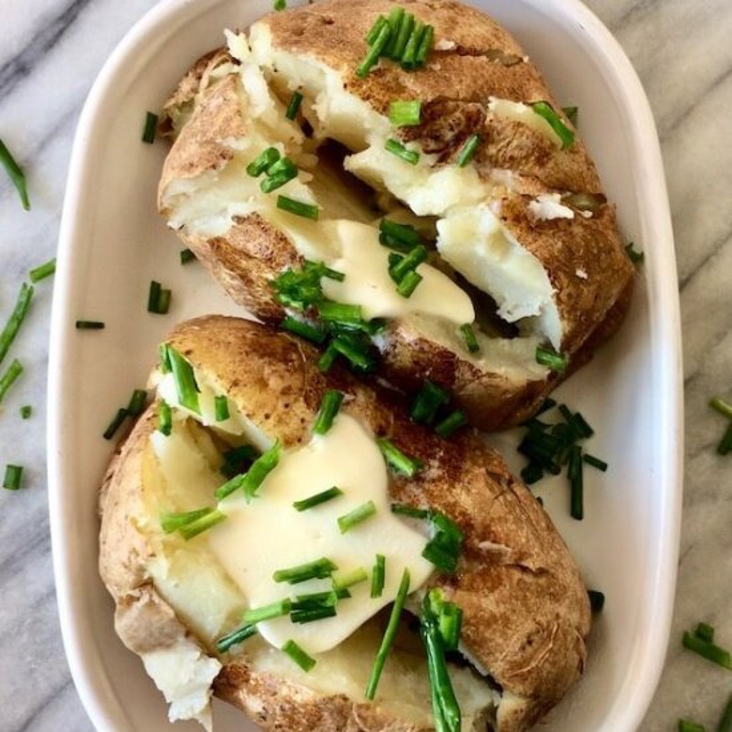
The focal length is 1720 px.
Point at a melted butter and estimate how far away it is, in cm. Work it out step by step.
Location: (320, 534)
Endpoints: (264, 635), (370, 435)
Span in the image = sqrt((370 - 264)^2 + (635 - 435)^2) = 226 px
Physical span ≈ 4.6 cm
Depth = focal length * physical span / span in the image = 1720 * 4.6 / 226 = 35.0 cm
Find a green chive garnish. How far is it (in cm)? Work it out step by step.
Location: (387, 636)
Endpoints: (369, 699), (407, 570)
Span in the image = sqrt((407 - 369)^2 + (699 - 570)^2) = 134 px
Physical span ≈ 2.7 cm
Depth = focal length * physical span / span in the image = 1720 * 2.7 / 134 = 34.7 cm
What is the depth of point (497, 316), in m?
0.375
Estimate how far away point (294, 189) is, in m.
0.358
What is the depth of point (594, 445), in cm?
39.6
